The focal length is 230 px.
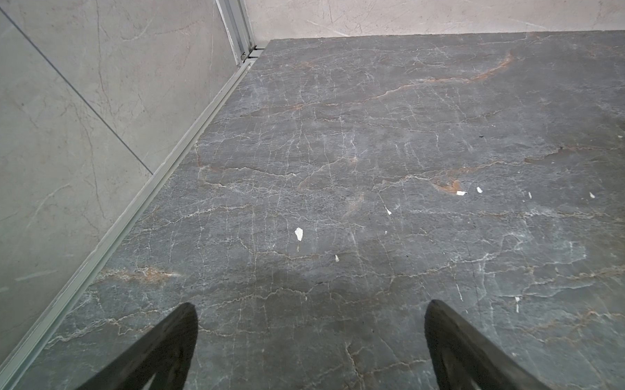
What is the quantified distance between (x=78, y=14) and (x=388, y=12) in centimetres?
38.0

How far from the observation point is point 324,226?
18.6 centimetres

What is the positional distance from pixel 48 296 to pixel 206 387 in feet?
0.695

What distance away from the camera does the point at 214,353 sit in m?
0.146

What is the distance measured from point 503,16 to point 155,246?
497 mm

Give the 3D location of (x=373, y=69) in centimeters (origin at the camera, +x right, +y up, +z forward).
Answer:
(8.3, 16.1, 31.3)

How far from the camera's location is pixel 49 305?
8.89 inches

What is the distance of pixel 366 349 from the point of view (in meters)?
0.137

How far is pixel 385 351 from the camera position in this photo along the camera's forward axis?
0.136m

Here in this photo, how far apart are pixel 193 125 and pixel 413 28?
368mm

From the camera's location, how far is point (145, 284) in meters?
0.178

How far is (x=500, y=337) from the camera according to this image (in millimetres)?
133

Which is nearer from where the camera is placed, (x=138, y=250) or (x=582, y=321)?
(x=582, y=321)

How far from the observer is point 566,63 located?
265mm

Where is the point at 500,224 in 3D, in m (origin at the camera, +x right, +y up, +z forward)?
(0.135, -0.020, 0.168)

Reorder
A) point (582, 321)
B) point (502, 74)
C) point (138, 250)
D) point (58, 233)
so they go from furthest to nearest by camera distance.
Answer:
point (502, 74) > point (58, 233) > point (138, 250) > point (582, 321)

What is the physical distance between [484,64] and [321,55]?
21.9 cm

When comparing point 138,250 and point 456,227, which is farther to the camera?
point 138,250

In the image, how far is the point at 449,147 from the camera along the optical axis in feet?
0.707

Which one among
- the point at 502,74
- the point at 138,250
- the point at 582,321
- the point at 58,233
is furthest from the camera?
the point at 502,74

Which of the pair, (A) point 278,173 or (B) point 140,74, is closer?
(A) point 278,173

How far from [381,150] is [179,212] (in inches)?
7.76

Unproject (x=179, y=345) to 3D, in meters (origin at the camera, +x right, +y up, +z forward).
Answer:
(-0.049, -0.052, 0.087)
